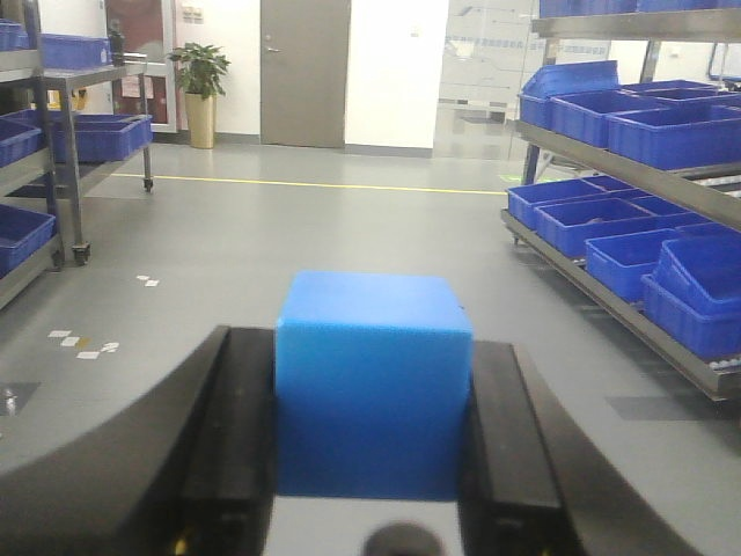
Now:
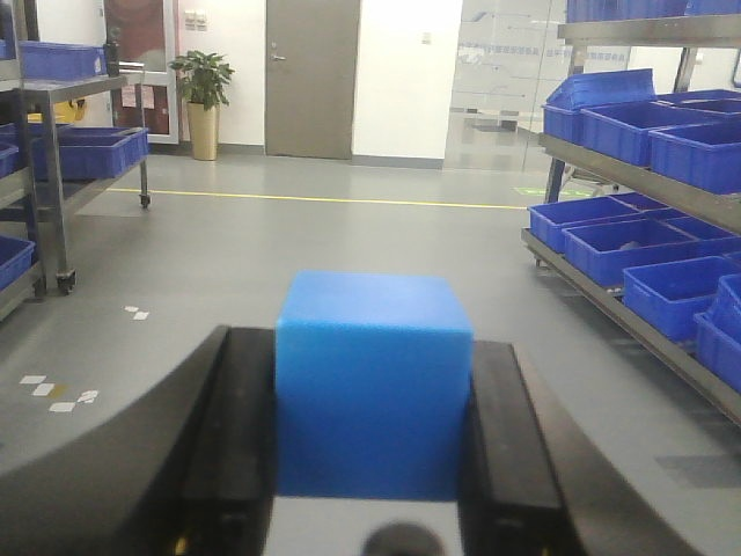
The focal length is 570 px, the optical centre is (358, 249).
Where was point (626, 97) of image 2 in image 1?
[593, 87]
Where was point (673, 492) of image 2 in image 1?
[618, 424]
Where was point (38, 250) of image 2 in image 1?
[57, 224]
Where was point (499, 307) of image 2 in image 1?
[477, 278]
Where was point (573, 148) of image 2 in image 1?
[544, 133]
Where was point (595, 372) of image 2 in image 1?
[559, 331]
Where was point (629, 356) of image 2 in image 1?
[591, 318]
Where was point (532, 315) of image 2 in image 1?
[506, 285]
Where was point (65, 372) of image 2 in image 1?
[88, 327]
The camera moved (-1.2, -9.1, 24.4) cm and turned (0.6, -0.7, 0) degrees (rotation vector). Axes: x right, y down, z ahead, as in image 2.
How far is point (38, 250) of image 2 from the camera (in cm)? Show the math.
Same point in image 1: (57, 224)
Lens distortion: small
Without the rotation = (57, 224) rotated by (-0.6, 0.7, 0) degrees = (66, 230)
Parallax in x = 66 - 38 = 28 px
Pixels from centre = 66 - 358 = -292 px
Depth = (focal length · move right - pixels from centre · move ahead) / parallax = (570 · (-1.2) - (-292) · 24.4) / 28 = (-684 - (-7124.8)) / 28 = 6440.8 / 28 = 230.0 cm
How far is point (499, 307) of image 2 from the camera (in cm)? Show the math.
Same point in image 1: (477, 278)
Lens distortion: small
Without the rotation = (477, 278) rotated by (-0.6, 0.7, 0) degrees = (484, 284)
Parallax in y = 284 - 307 = -23 px
Pixels from centre = 284 - 249 = 35 px
Depth = (focal length · move down - pixels from centre · move ahead) / parallax = (570 · (-9.1) - 35 · 24.4) / (-23) = (-5187 - 854) / (-23) = -6041 / (-23) = 262.7 cm
